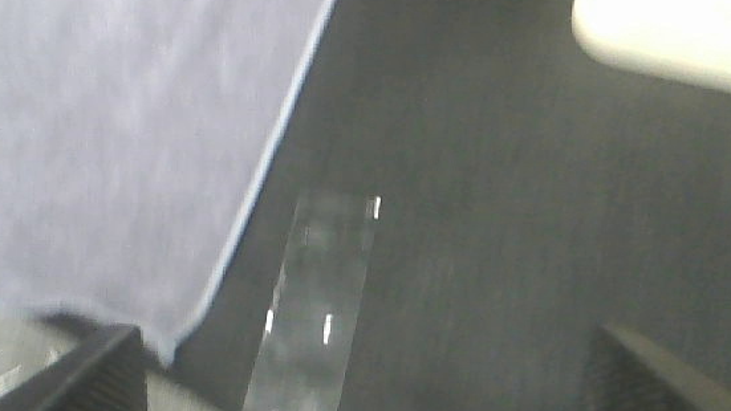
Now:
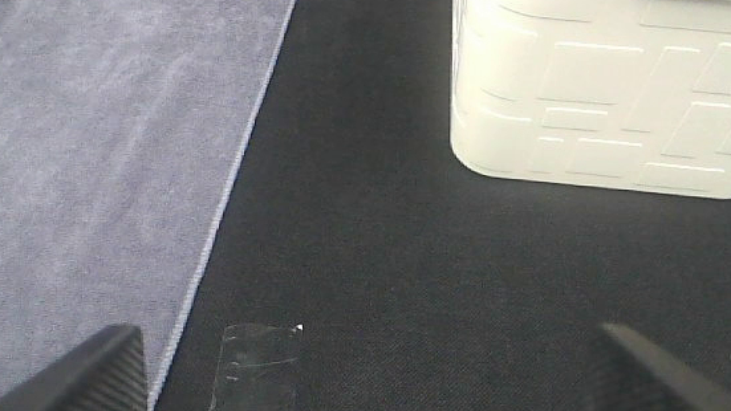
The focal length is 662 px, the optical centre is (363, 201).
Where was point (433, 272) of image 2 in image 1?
[528, 162]
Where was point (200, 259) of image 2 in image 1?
[280, 115]
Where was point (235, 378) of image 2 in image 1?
[307, 246]
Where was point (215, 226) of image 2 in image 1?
[298, 78]
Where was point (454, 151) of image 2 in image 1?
[576, 20]
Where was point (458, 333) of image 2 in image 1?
[545, 234]
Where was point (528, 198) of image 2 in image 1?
[654, 87]
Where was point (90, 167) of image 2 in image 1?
out of view
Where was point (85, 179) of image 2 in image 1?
[165, 9]
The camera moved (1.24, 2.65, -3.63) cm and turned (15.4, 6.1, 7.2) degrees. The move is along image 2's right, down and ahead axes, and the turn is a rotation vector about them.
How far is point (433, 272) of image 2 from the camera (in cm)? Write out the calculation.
In image 1: (528, 162)
Lens distortion: small
Without the rotation = (528, 162) rotated by (-15.4, -6.1, -7.2) degrees = (462, 325)
Parallax in y = 325 - 272 = 53 px
Pixels from centre = 325 - 201 = 124 px
Depth = (focal length * move down - pixels from centre * move ahead) / parallax = (662 * 2.65 - 124 * (-3.63)) / 53 = (1754.3 - (-450.12)) / 53 = 2204.42 / 53 = 41.6 cm
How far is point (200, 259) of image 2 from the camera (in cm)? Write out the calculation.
In image 1: (280, 115)
Lens distortion: small
Without the rotation = (280, 115) rotated by (-15.4, -6.1, -7.2) degrees = (207, 310)
Parallax in y = 310 - 259 = 51 px
Pixels from centre = 310 - 201 = 109 px
Depth = (focal length * move down - pixels from centre * move ahead) / parallax = (662 * 2.65 - 109 * (-3.63)) / 51 = (1754.3 - (-395.67)) / 51 = 2149.97 / 51 = 42.2 cm
